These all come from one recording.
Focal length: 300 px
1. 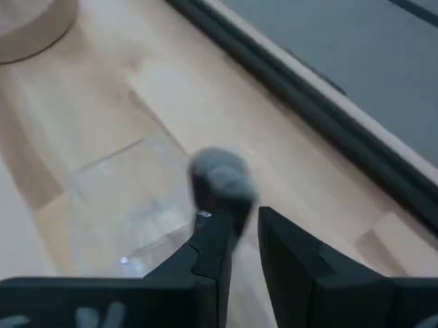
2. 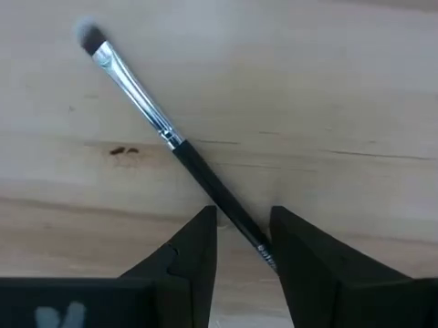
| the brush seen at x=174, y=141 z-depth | 10.3 cm |
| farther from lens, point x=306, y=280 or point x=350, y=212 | Point x=350, y=212 |
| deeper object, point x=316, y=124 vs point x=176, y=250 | Point x=316, y=124 |
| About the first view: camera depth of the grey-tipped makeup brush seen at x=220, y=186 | 11.2 cm |
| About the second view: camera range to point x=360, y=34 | 9.2 cm |
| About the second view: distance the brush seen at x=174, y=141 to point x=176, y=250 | 4.5 cm |
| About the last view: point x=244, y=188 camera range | 10.7 cm |
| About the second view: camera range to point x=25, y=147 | 10.7 cm |
